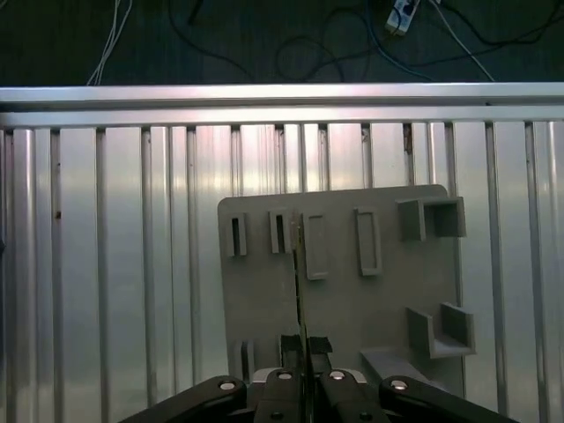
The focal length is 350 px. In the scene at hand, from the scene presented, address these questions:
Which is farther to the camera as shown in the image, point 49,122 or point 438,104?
point 438,104

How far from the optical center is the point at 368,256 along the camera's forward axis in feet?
0.984

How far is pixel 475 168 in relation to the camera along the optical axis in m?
0.324

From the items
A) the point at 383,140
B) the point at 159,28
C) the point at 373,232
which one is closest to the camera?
the point at 373,232

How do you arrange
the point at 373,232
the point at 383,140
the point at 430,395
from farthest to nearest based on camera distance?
the point at 383,140 → the point at 373,232 → the point at 430,395

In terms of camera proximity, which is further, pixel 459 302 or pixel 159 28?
pixel 159 28

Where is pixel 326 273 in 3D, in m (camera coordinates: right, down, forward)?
(0.039, 0.049, 0.300)

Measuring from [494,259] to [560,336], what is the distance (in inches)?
3.68

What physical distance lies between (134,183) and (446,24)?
129.3cm

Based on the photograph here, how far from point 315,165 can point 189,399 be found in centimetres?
24.9

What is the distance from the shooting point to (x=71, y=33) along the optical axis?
112.8cm

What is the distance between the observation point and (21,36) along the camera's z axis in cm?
112.3

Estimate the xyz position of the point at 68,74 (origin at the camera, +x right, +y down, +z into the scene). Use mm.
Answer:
(-687, -461, 1119)

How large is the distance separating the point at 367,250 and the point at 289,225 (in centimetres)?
7.2

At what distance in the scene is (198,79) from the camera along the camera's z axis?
113.1 cm

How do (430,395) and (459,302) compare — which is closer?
(430,395)

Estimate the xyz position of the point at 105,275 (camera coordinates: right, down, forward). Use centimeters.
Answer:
(-15.4, 5.2, 30.5)

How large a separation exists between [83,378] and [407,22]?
1.313 metres

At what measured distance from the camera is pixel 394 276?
0.309 metres

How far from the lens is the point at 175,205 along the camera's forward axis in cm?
31.1

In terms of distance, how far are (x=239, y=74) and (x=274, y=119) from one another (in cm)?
91.3

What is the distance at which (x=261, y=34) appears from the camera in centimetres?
114.7

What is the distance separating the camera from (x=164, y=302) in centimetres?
30.6
